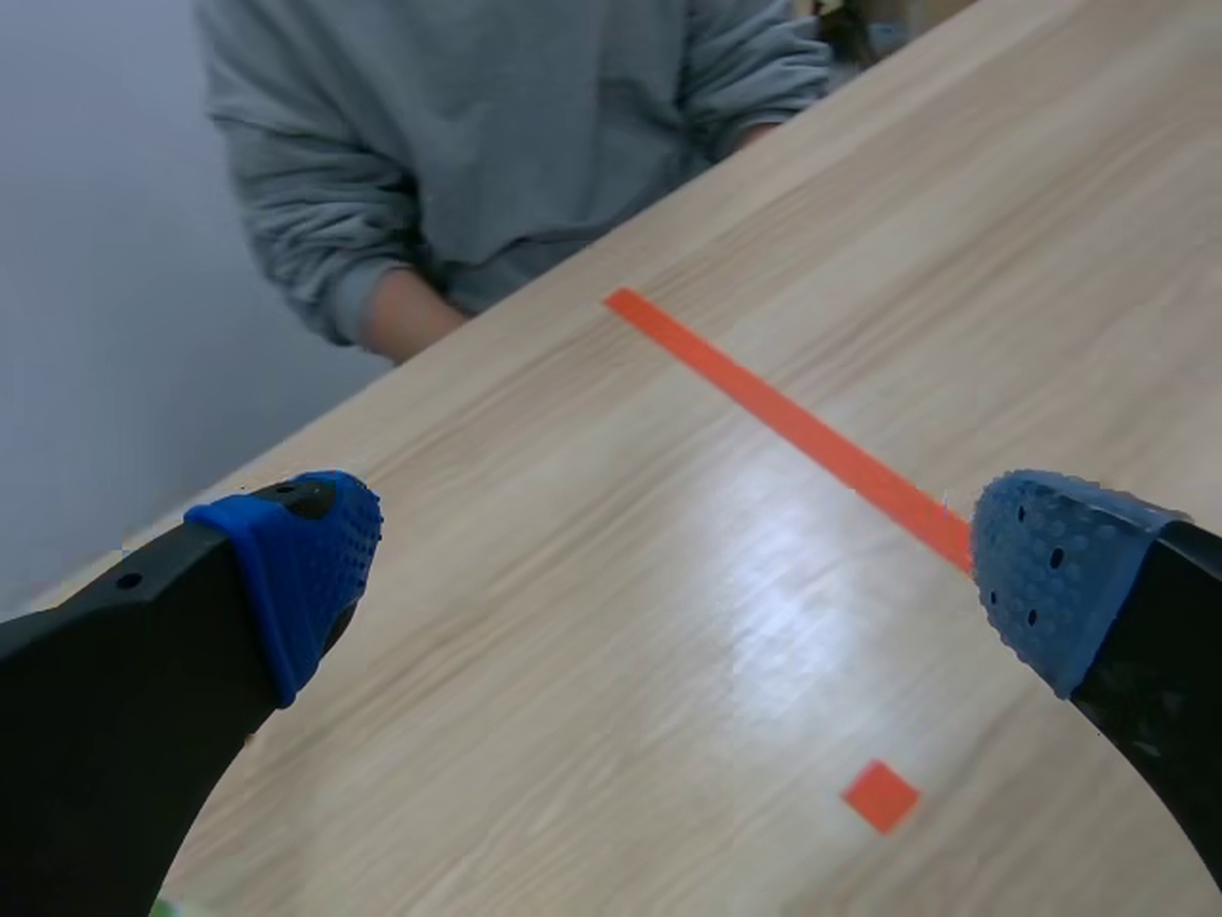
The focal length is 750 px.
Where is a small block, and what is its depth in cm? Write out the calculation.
Pixel: (881, 793)
Opposite edges: (863, 819), (898, 776)
Size in the image = √((898 - 863)² + (819 - 776)²) = 55 px
Real size ≈ 2.0 cm
Depth = focal length × real size / size in the image = 750 × 2.0 / 55 = 27.3 cm
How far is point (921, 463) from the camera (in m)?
0.352
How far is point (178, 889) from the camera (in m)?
0.317
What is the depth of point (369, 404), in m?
0.497
